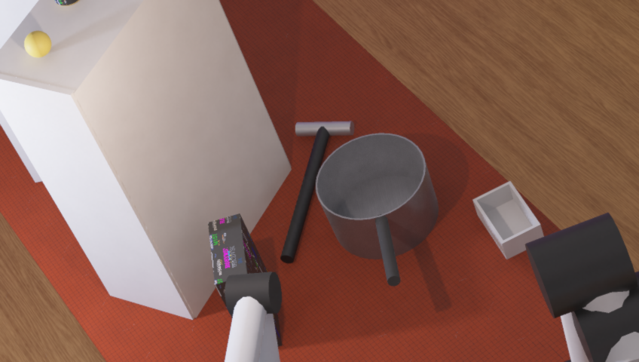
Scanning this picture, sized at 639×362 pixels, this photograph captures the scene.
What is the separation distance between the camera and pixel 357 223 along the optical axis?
307.8 centimetres

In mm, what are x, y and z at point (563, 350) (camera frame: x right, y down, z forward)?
(399, 277, 2914)

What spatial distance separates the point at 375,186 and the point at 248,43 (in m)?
0.526

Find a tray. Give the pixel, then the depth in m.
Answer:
[508, 219], 3.125 m

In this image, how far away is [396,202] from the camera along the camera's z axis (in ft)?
10.569

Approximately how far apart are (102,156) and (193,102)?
239 mm

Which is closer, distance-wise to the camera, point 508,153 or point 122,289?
point 122,289

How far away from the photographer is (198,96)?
3045 millimetres

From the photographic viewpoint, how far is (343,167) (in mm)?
3223

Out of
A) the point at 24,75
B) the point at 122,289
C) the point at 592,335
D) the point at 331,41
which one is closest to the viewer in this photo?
the point at 592,335

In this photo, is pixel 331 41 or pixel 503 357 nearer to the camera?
pixel 503 357

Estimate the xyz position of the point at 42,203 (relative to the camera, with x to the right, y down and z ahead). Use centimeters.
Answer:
(-54.2, 4.3, 348.1)

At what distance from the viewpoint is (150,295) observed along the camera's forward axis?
3.184 metres

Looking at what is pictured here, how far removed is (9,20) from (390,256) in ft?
2.707

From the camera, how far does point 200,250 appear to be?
123.89 inches

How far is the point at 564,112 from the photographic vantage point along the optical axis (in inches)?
177.35

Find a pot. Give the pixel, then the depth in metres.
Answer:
(376, 191), 3.253 metres

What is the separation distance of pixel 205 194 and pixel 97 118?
0.361m

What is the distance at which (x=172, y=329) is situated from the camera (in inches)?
124.98
